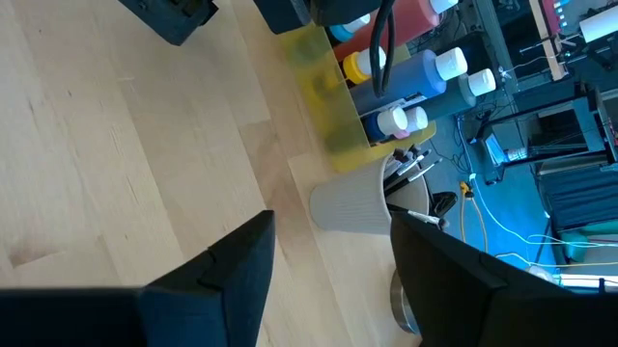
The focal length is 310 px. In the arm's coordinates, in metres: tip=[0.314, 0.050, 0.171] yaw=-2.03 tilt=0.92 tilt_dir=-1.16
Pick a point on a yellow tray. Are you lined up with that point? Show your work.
Yellow tray: pixel (310, 56)
Where the gripper would land if lowered vertically: (167, 247)
Gap right in the picture ≈ 0.120 m
Gap up in the picture ≈ 0.215 m
Picture right, in the arm's axes = (cos(yaw), sin(yaw)) = (cos(-2.03), sin(-2.03)) = (-0.443, -0.896)
Picture up, in the arm's axes = (-sin(yaw), cos(yaw)) = (0.896, -0.443)
Move = gap right × picture right + gap up × picture up = 0.120 × (-0.443, -0.896) + 0.215 × (0.896, -0.443) = (0.139, -0.203) m
Goal = tip + move = (0.314, 0.050) + (0.139, -0.203) = (0.453, -0.153) m
Distance to move = √(0.139² + (-0.203)²) = 0.246 m
Lined up (within 0.02 m)? 0.246 ≥ 0.02, so no
